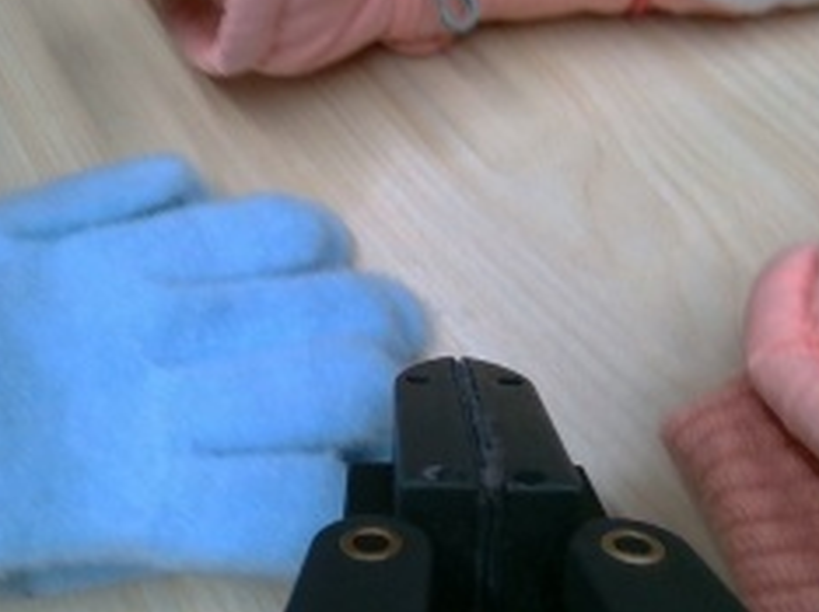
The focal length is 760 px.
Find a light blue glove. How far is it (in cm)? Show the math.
Position in the image: (40, 389)
Edge pixels: (5, 201), (43, 587)
Apparent size = sqrt((43 - 5)^2 + (587 - 201)^2) = 388 px
Actual size ≈ 6.1 cm
Depth = focal length * actual size / apparent size = 760 * 6.1 / 388 = 11.9 cm
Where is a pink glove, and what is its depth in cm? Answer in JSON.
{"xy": [274, 8], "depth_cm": 14.3}
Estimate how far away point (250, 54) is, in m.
0.148
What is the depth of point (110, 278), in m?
0.109
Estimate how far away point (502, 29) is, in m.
0.183
